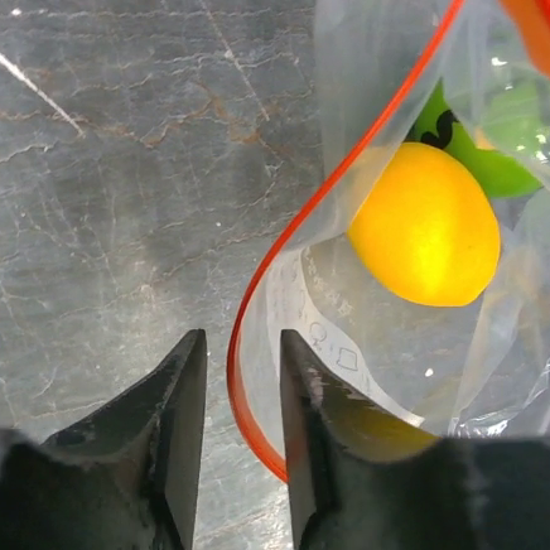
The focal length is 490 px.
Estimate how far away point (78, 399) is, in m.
0.240
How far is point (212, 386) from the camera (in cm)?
27.1
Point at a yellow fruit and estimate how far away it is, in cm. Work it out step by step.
Pixel: (424, 230)
Opposite edges: (370, 192), (495, 270)
Span in pixels = √((495 − 370)² + (270 − 192)²) = 147 px
Actual span ≈ 6.5 cm
Depth = focal length × actual span ÷ span in pixels = 490 × 6.5 ÷ 147 = 21.7 cm
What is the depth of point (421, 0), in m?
0.261
